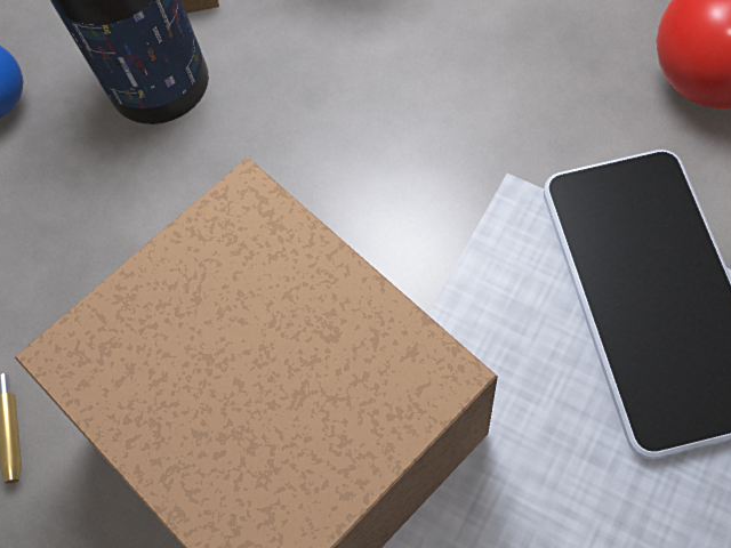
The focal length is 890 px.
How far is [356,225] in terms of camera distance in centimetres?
44.7

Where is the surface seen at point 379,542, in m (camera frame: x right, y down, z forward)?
(0.006, 0.111, 0.369)

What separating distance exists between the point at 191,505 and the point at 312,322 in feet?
0.252

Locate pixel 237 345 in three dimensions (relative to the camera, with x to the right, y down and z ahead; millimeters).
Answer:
(-47, 26, 331)

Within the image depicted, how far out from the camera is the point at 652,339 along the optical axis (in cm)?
40.1

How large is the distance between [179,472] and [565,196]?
22.8cm

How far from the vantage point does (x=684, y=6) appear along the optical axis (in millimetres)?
420

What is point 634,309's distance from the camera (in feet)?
1.337

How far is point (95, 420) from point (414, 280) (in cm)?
16.9

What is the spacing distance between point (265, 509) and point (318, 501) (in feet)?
0.059

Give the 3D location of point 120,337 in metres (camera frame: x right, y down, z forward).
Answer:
(-0.091, 0.024, 0.337)

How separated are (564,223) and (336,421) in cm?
17.3

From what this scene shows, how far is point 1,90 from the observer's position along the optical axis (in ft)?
1.527

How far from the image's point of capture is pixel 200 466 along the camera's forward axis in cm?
31.4

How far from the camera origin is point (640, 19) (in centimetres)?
48.3

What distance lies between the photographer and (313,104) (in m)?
0.479

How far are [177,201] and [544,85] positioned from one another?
0.201 m

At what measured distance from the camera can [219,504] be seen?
1.012 ft
